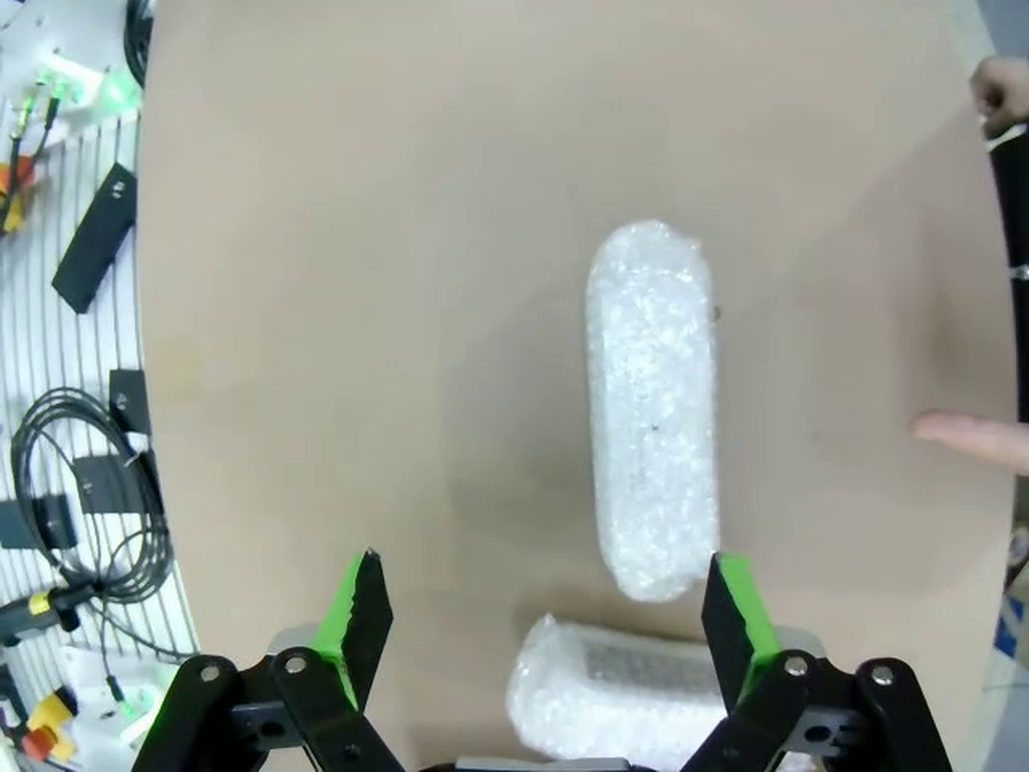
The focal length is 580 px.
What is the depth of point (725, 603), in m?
0.117
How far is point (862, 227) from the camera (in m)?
0.301
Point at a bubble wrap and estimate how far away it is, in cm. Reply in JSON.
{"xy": [648, 296], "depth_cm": 23.6}
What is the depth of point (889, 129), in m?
0.293
